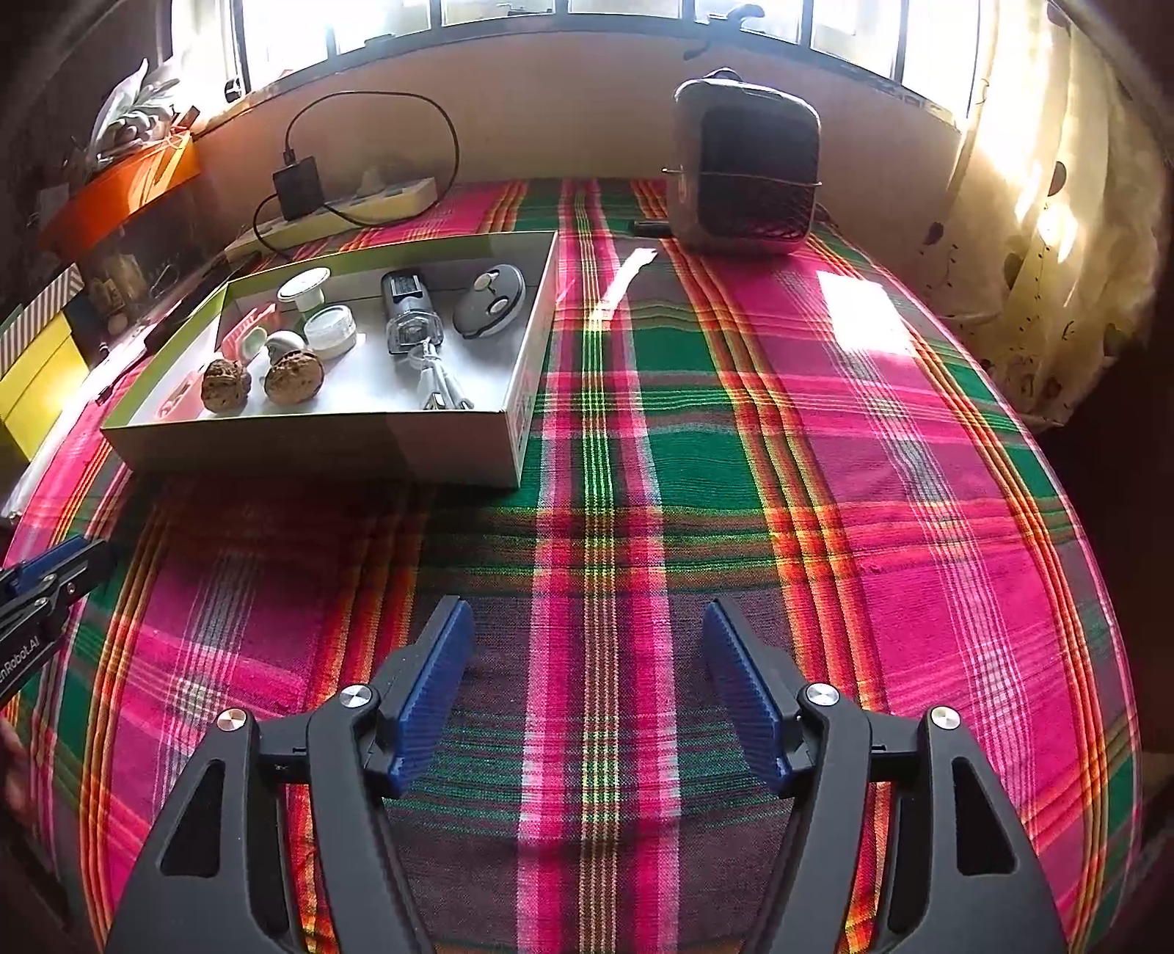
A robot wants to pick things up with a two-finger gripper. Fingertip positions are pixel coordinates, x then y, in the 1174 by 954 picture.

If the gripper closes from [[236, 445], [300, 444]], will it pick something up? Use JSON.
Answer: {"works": false, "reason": "misses"}

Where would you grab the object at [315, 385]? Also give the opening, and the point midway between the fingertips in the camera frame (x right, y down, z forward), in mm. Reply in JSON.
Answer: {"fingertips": [[251, 419], [353, 373]], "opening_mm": 57, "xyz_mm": [-133, -45, 179]}

